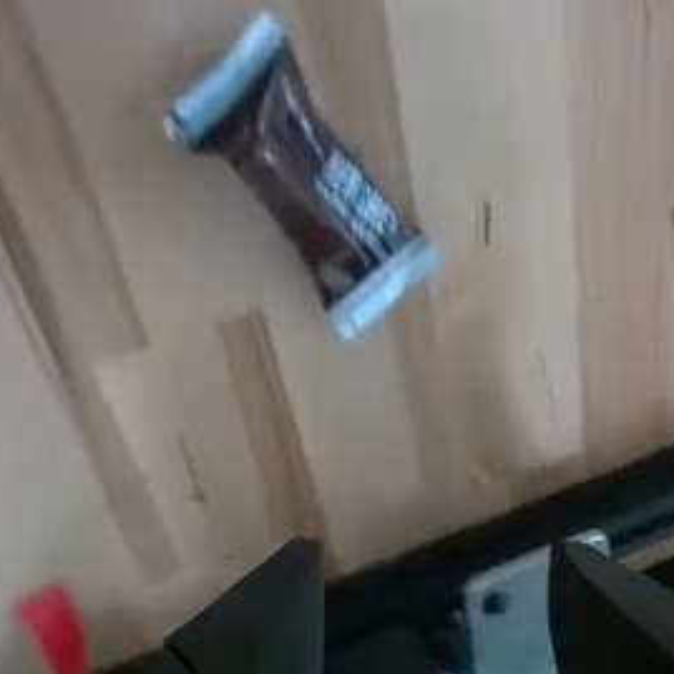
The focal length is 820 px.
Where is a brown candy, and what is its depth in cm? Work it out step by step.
Pixel: (303, 182)
Edges: (213, 65), (406, 290)
Size in pixels = sqrt((406 - 213)^2 + (290 - 65)^2) = 296 px
Actual size: about 6.8 cm
Depth = focal length * actual size / size in pixels = 820 * 6.8 / 296 = 18.8 cm
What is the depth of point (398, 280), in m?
0.205
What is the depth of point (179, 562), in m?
0.236
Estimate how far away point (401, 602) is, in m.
0.247
